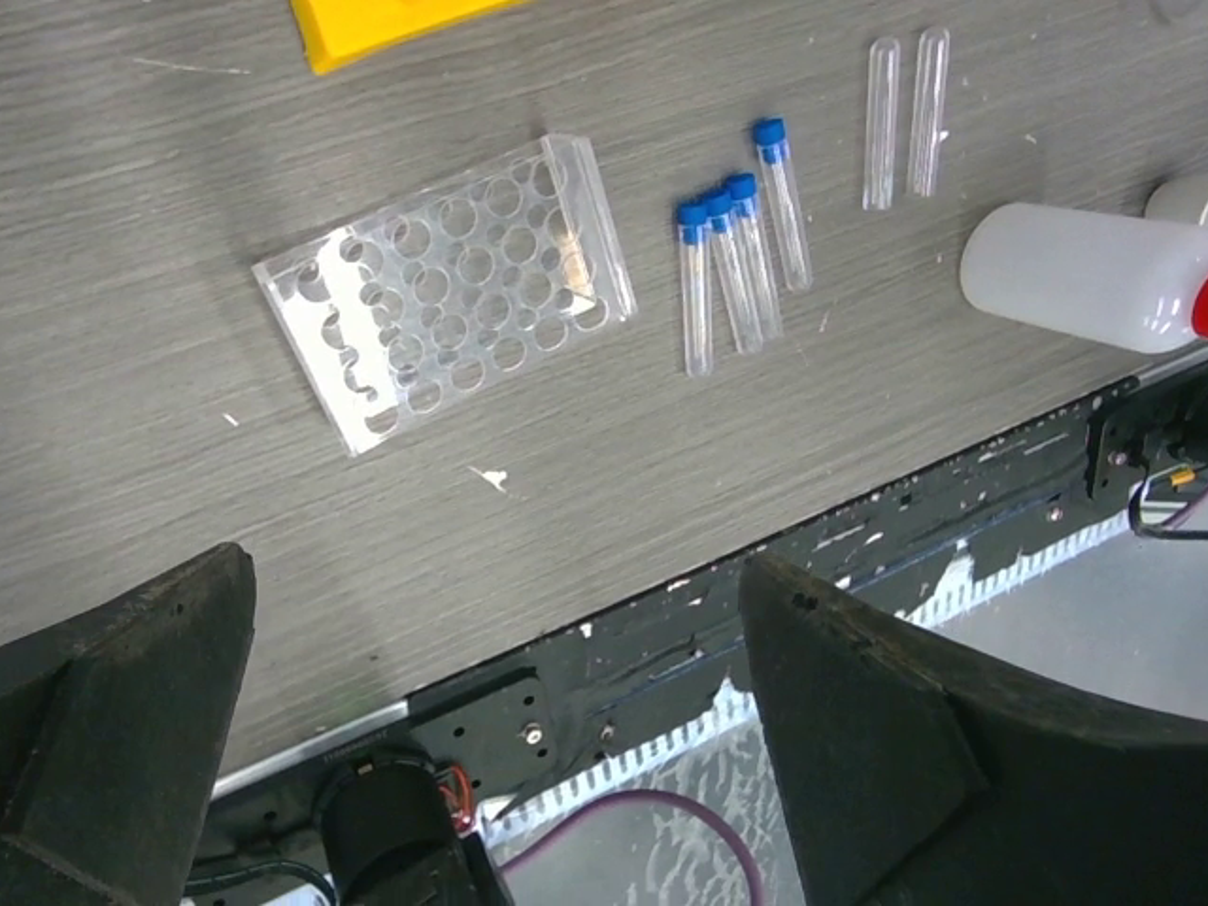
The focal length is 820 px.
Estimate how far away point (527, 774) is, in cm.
45.6
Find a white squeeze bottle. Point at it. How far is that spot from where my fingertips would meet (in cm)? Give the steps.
Where the fingertips would meet: at (493, 556), depth ≈ 14.9 cm
White squeeze bottle: at (1139, 284), depth ≈ 36.0 cm
Ahead = object depth - fingertip depth = 36.0 - 14.9 = 21.1 cm
Right of the fingertips ≈ 28.5 cm
Down from the fingertips ≈ -9.6 cm
Distance = sqrt(ahead^2 + right^2 + down^2) = sqrt(21.1^2 + 28.5^2 + (-9.6)^2) = 36.7 cm
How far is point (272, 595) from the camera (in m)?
0.364
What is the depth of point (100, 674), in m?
0.092
